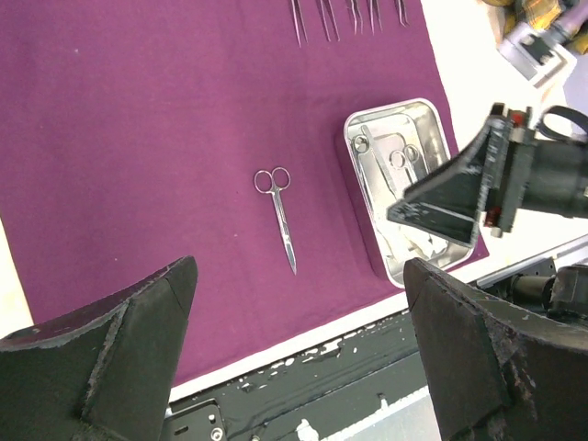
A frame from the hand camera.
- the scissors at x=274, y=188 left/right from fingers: 3.5 centimeters left
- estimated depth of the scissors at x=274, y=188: 46.2 centimeters
